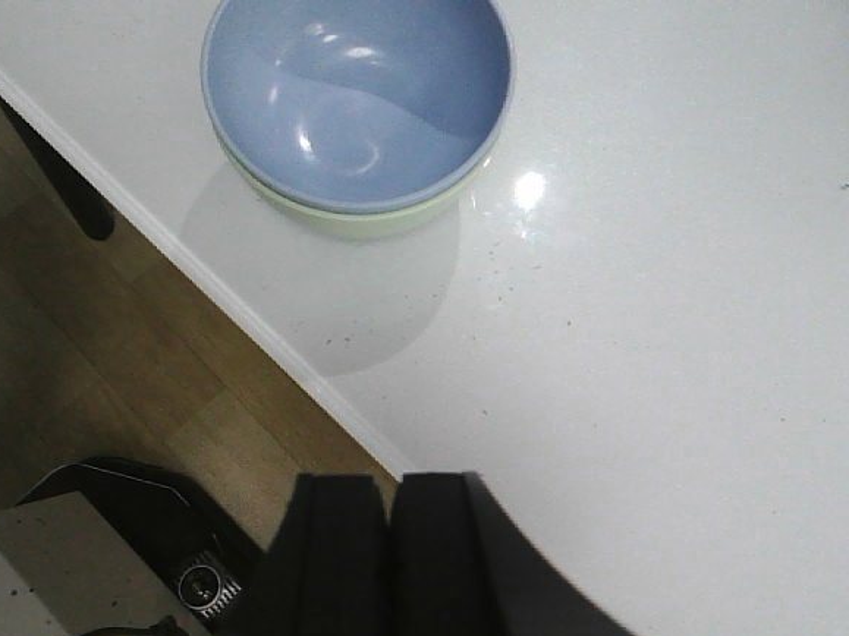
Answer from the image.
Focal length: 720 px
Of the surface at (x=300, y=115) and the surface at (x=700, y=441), the surface at (x=700, y=441) is lower.
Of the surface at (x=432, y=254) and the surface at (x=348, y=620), the surface at (x=348, y=620) is higher.
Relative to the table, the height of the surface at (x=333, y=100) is 0.020 m.
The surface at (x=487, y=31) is 0.066 m above the table.
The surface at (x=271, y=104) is 0.031 m above the table.
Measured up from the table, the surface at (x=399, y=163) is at 0.017 m.
